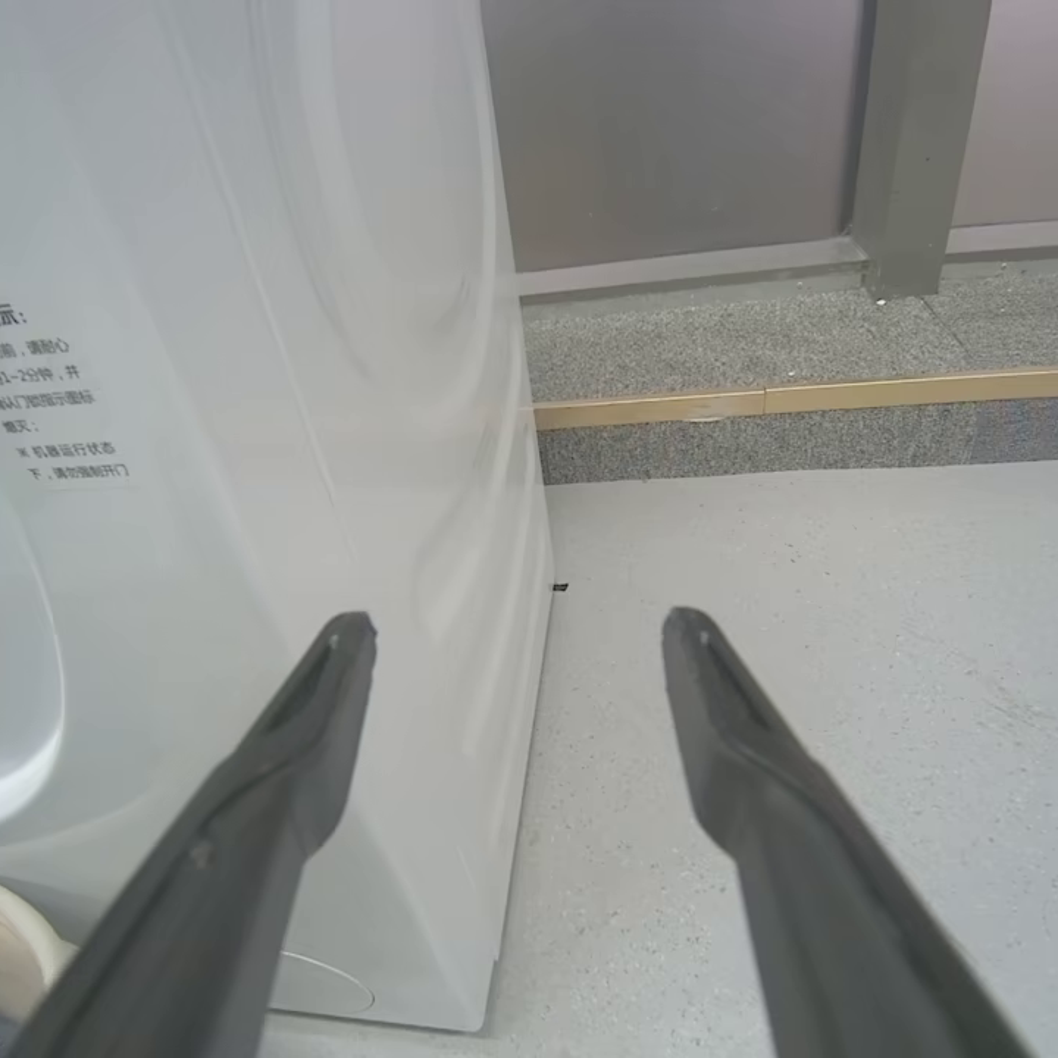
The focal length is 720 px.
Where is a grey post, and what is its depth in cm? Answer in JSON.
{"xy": [892, 178], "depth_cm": 90.2}
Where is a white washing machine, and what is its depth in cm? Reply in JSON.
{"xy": [56, 387], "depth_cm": 17.7}
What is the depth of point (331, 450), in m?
0.253
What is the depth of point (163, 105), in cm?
16.8
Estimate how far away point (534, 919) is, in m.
0.513
